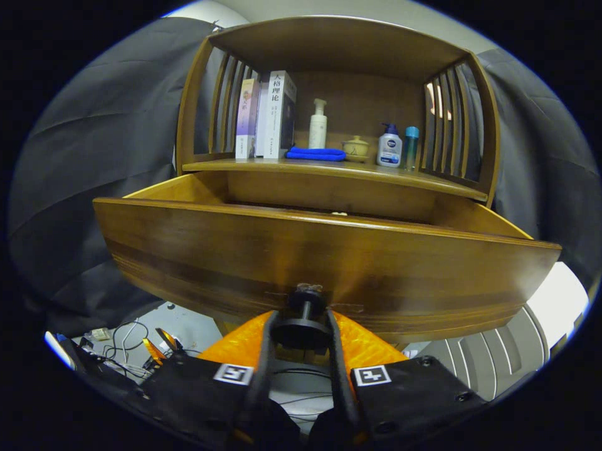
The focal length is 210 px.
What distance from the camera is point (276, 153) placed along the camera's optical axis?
426mm

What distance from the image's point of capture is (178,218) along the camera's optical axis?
13.9cm

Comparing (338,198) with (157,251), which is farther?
(338,198)

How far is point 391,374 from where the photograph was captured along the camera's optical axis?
53 millimetres

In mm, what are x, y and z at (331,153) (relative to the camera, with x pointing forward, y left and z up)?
(442, -68, 191)

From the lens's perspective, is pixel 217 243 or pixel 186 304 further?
pixel 186 304

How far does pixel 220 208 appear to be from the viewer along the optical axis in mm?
132

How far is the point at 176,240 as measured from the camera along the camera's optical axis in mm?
148

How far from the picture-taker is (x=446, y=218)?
12.88 inches

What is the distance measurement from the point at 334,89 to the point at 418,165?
375 mm

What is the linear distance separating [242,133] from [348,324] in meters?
0.451

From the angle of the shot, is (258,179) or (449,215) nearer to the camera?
(449,215)

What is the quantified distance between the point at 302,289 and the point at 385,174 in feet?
0.710

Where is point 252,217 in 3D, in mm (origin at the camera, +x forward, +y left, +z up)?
(128, 31, 6)

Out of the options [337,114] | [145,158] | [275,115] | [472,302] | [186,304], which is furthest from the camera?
[145,158]

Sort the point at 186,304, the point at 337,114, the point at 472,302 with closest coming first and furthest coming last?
the point at 472,302
the point at 186,304
the point at 337,114

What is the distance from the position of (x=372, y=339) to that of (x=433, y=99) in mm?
664

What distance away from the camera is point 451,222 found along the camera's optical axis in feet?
1.011

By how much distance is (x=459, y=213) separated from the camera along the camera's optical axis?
0.282m

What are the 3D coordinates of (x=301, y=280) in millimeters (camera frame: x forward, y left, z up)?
(142, 0, -45)

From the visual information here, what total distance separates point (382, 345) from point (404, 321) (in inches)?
3.18

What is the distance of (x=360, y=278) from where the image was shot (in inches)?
5.24

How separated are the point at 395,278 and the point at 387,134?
477mm
